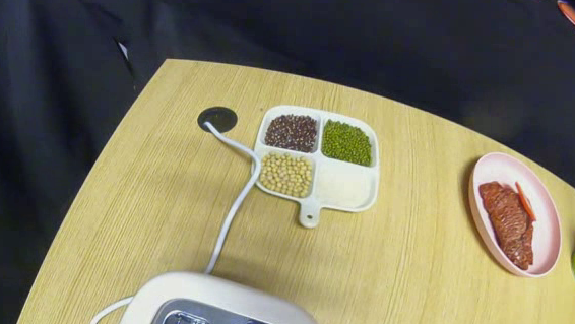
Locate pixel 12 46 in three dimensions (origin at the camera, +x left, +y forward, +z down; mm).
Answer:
(540, 513, -355)

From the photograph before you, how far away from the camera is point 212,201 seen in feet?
1.351

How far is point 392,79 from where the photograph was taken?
2.118 ft

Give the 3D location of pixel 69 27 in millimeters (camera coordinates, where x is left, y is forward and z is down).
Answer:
(451, 609, -407)

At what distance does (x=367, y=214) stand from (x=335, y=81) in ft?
1.346

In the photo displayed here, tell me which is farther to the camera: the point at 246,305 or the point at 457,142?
the point at 457,142

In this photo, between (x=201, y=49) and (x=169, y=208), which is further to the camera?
(x=201, y=49)

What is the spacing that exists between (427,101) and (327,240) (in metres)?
0.436

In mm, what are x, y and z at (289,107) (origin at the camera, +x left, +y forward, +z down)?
(-6, 518, -98)

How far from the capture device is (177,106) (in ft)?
1.754

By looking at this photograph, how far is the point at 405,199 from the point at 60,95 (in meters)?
0.785

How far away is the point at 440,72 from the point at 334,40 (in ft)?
0.700

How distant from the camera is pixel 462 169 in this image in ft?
1.627

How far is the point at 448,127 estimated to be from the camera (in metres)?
0.561

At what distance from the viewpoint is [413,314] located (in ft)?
1.110

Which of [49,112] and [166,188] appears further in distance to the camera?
[49,112]

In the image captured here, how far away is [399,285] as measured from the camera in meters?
0.360

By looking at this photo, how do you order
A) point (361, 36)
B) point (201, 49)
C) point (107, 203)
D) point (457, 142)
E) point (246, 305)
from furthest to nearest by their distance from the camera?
point (201, 49) > point (361, 36) > point (457, 142) > point (107, 203) > point (246, 305)

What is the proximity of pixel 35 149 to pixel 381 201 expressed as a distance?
76.2cm

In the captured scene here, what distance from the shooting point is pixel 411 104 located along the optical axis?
2.178 ft

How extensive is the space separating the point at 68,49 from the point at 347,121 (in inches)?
25.39

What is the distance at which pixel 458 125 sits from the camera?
1.873 feet

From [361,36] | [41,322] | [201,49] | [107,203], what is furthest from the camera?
[201,49]
